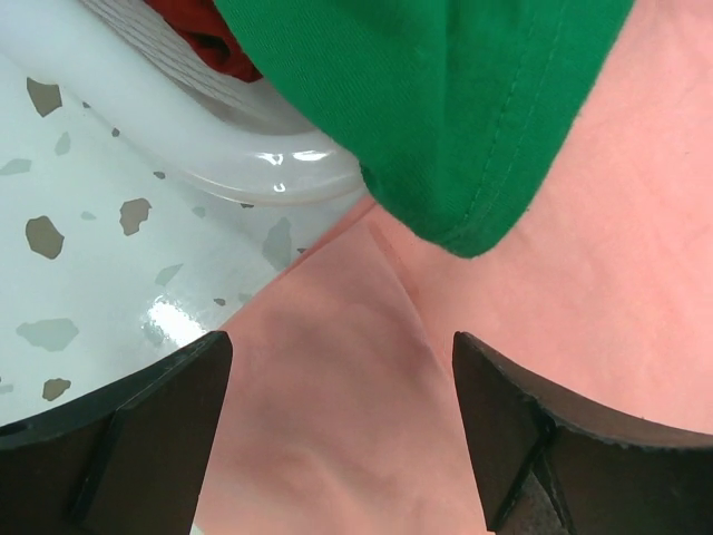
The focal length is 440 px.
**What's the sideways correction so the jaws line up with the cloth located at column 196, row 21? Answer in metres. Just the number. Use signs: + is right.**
-0.049

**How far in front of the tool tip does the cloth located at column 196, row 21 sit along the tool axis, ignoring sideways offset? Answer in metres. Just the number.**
0.082

